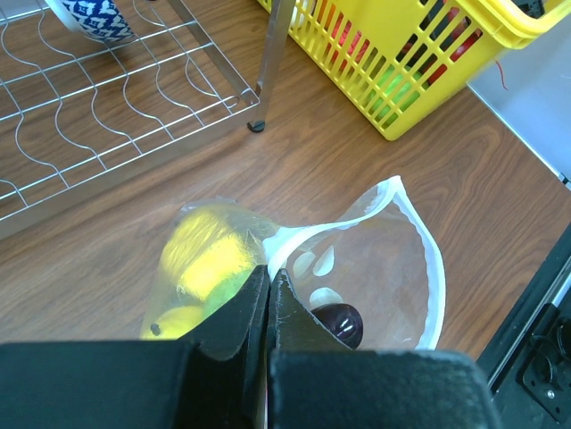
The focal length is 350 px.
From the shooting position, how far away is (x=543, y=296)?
1.603 ft

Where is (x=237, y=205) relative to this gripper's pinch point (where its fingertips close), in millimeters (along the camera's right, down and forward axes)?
(-56, -39, 273)

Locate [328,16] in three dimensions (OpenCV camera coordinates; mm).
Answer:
(49, -260, 447)

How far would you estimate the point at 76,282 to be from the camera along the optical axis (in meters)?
0.351

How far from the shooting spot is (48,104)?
40.5 cm

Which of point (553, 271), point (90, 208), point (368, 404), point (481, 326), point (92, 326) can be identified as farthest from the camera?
point (553, 271)

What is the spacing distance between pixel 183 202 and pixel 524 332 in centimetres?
47.4

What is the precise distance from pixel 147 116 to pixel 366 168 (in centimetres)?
29.6

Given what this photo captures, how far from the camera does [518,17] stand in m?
0.278

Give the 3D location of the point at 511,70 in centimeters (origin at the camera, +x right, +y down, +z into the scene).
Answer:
(37.6, -25.1, 58.6)

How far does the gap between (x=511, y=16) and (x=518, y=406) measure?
1.134 feet

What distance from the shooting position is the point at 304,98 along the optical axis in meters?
0.505

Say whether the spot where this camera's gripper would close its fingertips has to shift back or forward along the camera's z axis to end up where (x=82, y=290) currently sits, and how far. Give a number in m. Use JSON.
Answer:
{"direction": "forward", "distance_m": 0.202}

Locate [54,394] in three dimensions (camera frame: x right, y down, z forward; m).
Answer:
(-0.021, 0.015, 0.030)

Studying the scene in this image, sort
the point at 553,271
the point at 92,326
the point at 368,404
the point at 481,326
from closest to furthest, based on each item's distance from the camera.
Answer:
the point at 368,404 → the point at 92,326 → the point at 481,326 → the point at 553,271

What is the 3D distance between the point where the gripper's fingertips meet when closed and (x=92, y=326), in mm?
283

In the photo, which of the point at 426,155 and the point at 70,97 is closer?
the point at 70,97

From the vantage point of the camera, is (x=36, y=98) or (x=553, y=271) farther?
(x=553, y=271)

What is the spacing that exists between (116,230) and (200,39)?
0.291 meters

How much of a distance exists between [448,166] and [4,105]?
23.00 inches

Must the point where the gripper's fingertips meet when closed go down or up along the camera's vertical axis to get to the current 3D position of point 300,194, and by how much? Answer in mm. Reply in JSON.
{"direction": "up", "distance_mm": 54}

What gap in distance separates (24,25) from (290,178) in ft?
1.252

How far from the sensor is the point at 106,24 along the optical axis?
0.366 meters

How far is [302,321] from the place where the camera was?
0.300ft

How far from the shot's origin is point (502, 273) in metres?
0.484

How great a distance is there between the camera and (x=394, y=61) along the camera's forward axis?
0.406 meters

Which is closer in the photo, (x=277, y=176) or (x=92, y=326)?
(x=92, y=326)
